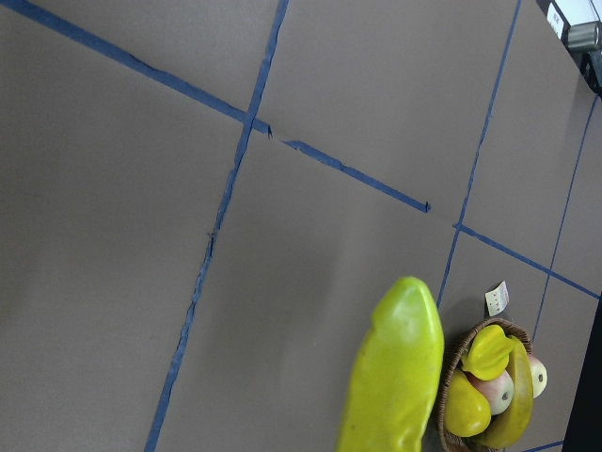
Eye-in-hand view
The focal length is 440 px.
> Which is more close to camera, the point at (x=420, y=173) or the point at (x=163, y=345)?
the point at (x=163, y=345)
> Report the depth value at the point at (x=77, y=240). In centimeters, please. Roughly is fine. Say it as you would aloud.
thirty-two centimetres
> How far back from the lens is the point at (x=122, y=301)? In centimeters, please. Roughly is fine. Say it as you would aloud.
thirty-four centimetres
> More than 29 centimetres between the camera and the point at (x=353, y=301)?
yes
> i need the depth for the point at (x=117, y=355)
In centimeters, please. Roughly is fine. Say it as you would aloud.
thirty-five centimetres
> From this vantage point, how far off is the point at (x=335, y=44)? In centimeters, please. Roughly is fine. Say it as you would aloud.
forty-five centimetres
